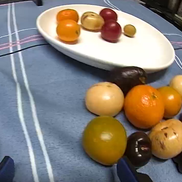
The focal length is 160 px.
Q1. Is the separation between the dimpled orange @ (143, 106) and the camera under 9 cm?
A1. no

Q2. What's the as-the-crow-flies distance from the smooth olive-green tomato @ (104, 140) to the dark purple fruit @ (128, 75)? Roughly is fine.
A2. I get 8 cm.

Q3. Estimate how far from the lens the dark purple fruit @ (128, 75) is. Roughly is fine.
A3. Maybe 17 cm.

